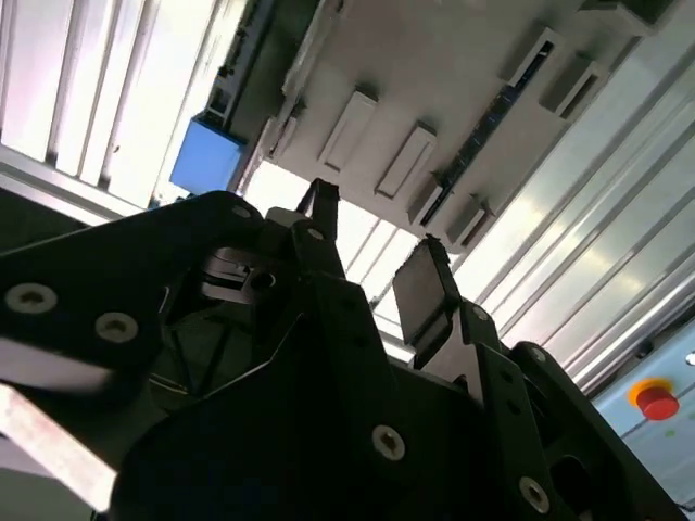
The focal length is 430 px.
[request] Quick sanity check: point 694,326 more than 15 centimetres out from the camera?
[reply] Yes.
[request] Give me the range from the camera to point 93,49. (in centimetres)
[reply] About 28.3 centimetres.
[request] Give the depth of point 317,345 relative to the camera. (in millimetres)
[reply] About 78 millimetres.
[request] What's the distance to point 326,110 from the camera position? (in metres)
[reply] About 0.289 metres.
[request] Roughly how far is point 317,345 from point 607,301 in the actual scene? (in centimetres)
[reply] About 37.7 centimetres.
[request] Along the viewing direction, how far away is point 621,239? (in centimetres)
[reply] About 34.3 centimetres.
